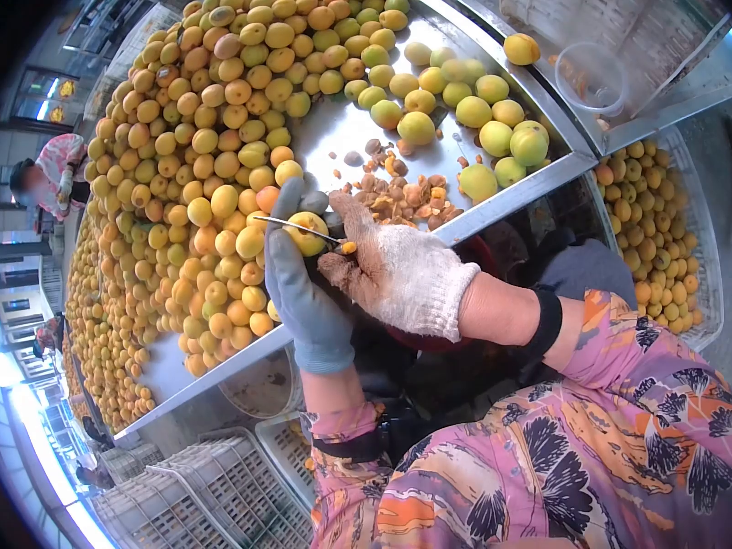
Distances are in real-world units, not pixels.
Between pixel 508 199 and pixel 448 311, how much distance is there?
156mm

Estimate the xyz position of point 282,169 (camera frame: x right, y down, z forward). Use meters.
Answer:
(-0.124, -0.152, 0.377)

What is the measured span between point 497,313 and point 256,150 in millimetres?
389

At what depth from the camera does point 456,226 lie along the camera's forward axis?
28.9 cm

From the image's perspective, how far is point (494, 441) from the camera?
0.686ft

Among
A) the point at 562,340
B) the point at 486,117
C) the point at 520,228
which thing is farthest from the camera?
the point at 520,228

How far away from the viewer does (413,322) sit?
207mm

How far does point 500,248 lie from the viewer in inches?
24.88

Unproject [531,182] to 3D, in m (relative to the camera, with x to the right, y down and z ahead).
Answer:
(0.177, -0.103, 0.255)

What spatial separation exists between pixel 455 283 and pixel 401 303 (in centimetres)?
4.4

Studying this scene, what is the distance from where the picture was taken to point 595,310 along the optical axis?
178 millimetres

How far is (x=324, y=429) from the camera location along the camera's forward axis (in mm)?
246

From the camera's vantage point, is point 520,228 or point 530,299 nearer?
point 530,299

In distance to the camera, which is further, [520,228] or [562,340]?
[520,228]

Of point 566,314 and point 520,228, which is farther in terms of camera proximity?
point 520,228

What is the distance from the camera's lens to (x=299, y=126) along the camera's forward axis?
1.332ft

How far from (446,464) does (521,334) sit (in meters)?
0.14

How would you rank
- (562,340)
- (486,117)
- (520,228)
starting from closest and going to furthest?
(562,340)
(486,117)
(520,228)

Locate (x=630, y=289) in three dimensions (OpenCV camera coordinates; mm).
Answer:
(283, 14, 203)

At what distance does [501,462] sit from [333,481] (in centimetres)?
17.8

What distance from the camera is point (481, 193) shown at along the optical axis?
290 millimetres

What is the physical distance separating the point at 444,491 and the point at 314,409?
14.6 cm

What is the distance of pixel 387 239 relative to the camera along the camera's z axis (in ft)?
0.68
